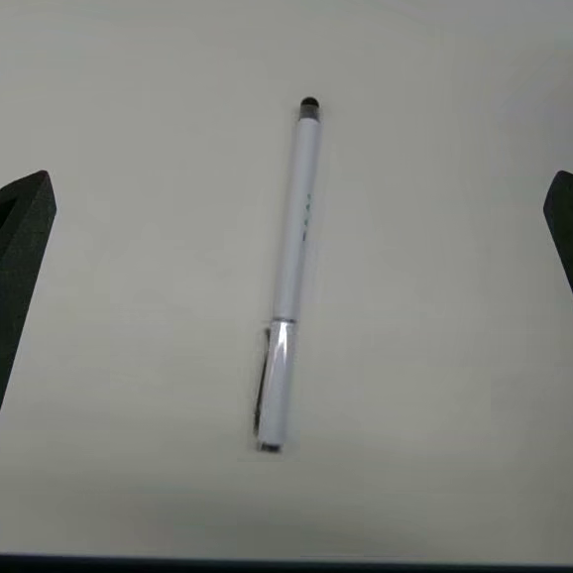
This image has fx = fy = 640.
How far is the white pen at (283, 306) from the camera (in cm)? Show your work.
Actual span ≈ 15.5 cm
Endpoints: (267, 450), (307, 98)
Span in the image = √((307 − 267)² + (450 − 98)²) = 354 px
Distance = focal length × actual span / span in the image = 640 × 15.5 / 354 = 28.0 cm
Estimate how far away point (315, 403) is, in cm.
25.7
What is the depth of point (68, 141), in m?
0.296
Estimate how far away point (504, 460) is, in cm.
24.8
